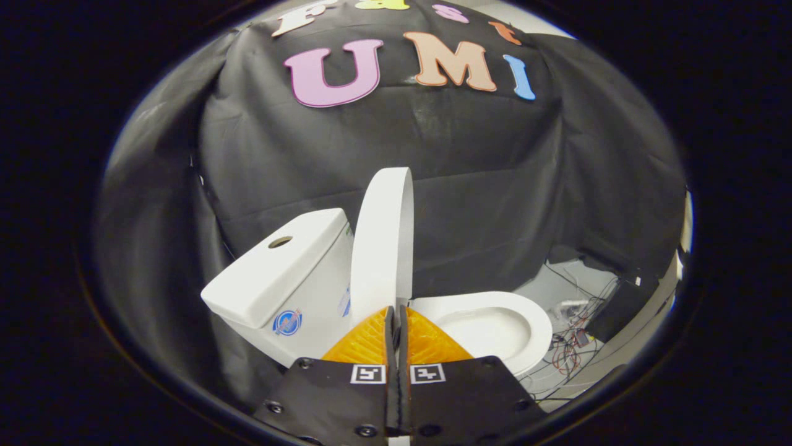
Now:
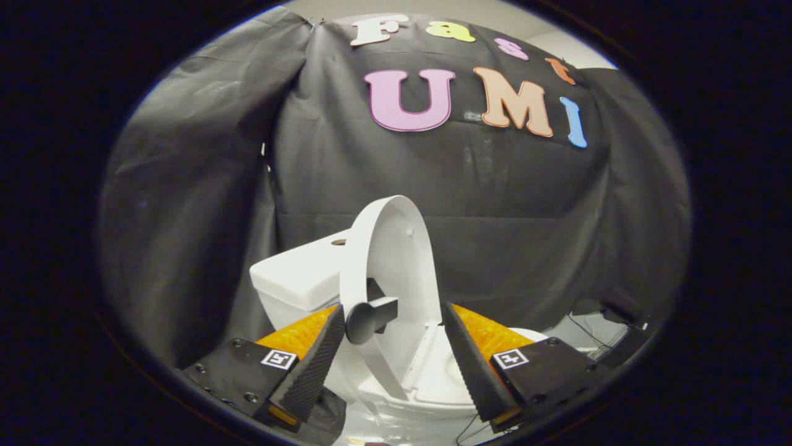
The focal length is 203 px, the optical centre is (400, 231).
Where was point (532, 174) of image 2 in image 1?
[478, 129]
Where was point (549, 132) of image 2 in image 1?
[492, 87]
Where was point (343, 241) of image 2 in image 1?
[286, 239]
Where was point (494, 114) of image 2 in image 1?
[429, 74]
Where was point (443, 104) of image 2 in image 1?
[372, 72]
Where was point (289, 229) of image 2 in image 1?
[236, 235]
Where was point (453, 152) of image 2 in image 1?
[387, 117]
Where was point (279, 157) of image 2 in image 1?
[207, 164]
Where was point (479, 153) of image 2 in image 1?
[416, 115]
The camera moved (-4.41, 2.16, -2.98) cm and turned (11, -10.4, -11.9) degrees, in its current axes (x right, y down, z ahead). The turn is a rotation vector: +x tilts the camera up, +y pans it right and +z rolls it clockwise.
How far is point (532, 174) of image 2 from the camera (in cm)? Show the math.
In image 1: (478, 129)
Lens distortion: too large to triangulate
Estimated depth ≈ 62.1 cm
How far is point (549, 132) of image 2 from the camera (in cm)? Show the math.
In image 1: (492, 87)
Lens distortion: too large to triangulate
Estimated depth ≈ 54.8 cm
